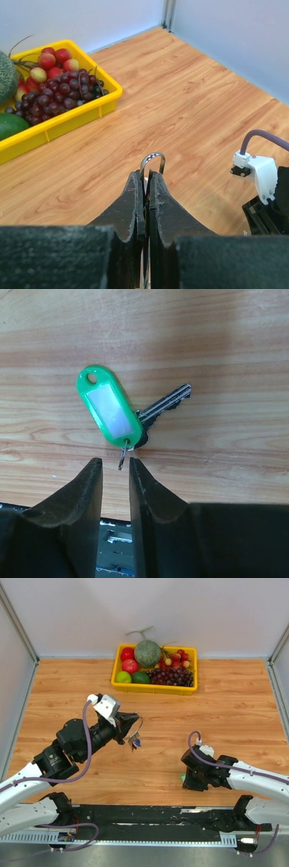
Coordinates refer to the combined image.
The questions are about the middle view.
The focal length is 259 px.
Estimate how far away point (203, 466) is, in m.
0.14
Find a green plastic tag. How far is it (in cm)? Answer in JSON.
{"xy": [109, 410], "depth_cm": 13.5}
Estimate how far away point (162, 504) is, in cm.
8.0
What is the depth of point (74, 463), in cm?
17.2
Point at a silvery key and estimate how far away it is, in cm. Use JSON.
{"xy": [164, 403], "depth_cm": 12.6}
